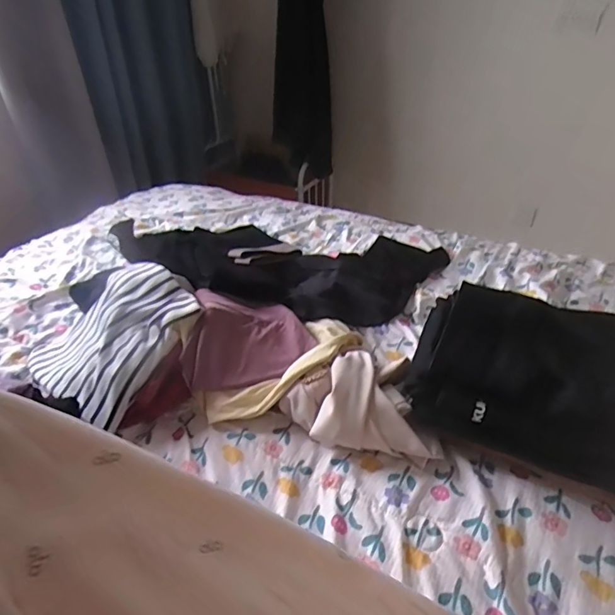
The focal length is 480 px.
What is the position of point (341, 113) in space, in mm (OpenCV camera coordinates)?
(154, -884, 2176)

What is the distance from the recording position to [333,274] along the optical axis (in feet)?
3.340

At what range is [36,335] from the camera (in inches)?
36.17

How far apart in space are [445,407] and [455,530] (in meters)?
0.150

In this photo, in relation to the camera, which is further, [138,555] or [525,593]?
[525,593]

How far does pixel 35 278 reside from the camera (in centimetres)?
108.9

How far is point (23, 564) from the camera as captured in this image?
37.0 cm

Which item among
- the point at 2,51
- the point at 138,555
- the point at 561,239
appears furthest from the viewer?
the point at 561,239

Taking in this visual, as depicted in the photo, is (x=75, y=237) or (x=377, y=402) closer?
(x=377, y=402)

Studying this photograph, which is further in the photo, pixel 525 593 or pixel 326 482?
pixel 326 482

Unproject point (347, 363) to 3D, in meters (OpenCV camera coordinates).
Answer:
(0.060, 0.084, 0.709)

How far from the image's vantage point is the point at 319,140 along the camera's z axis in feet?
7.141

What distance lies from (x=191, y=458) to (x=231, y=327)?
0.219m

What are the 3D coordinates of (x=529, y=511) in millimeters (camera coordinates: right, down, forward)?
(285, 261, 611)

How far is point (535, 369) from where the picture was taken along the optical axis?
0.606m

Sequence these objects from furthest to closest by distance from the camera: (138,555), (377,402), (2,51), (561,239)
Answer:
(561,239), (2,51), (377,402), (138,555)

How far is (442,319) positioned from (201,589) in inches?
17.46

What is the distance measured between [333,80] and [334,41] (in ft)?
0.502

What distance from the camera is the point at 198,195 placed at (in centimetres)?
150.3

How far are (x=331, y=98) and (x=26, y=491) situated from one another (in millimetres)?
2073

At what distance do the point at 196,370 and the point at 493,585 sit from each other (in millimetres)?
485

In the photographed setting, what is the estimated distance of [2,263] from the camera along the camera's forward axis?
1.165 metres

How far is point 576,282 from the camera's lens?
1023 mm
